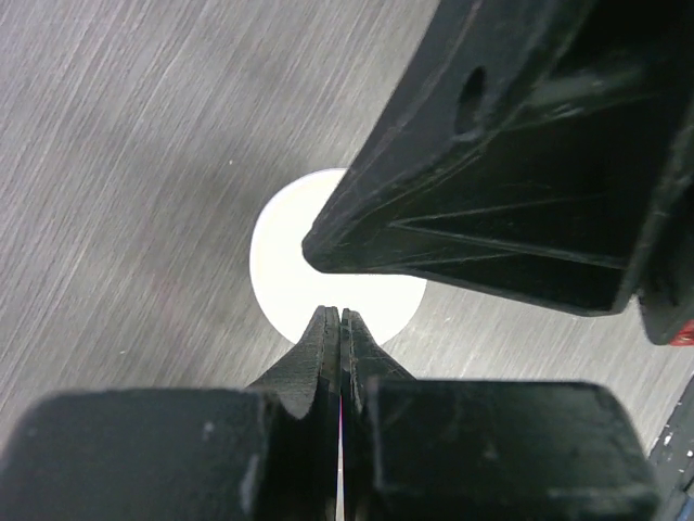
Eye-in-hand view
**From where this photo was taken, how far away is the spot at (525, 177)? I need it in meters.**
0.081 meters

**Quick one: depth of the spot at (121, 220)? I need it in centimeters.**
29.2 centimeters

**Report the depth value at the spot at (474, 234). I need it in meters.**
0.092 meters

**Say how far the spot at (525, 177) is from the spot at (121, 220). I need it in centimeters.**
28.4 centimeters

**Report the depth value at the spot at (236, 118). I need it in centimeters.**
30.0 centimeters

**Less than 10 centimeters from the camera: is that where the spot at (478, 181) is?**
yes

